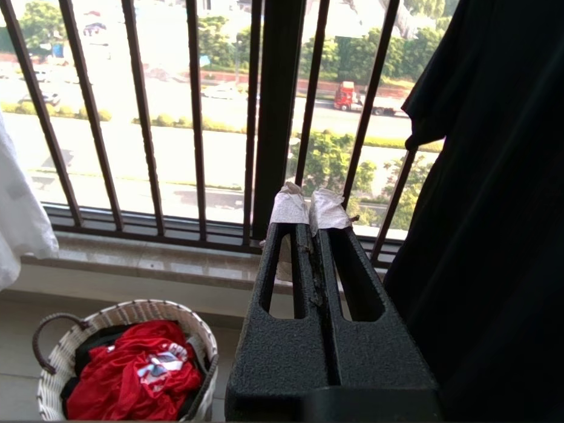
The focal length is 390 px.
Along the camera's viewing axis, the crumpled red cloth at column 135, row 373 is 30.0 inches out.
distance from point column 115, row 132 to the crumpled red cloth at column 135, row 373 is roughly 27.7 inches
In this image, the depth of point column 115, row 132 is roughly 45.4 inches.
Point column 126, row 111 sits 43.5 inches from the camera.
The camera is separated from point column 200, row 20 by 36.7 inches.
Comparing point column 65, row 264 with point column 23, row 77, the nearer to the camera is point column 23, row 77.
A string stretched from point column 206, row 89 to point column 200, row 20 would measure 6.9 inches.
